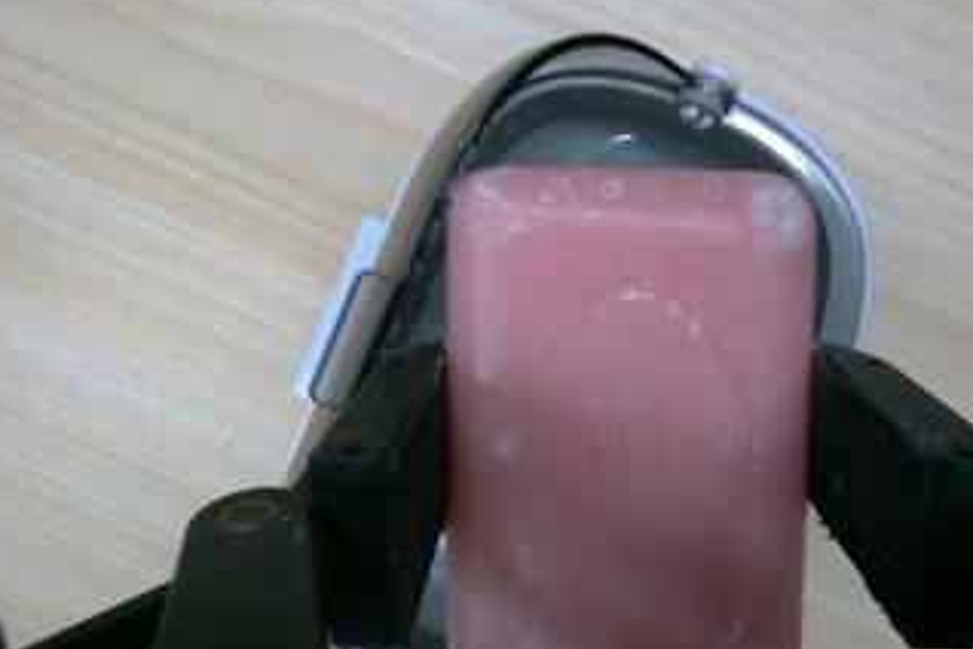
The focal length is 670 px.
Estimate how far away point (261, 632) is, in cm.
5.1
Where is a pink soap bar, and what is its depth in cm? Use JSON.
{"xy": [628, 273], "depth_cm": 8.6}
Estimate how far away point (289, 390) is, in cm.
16.6
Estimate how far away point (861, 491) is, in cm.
8.2
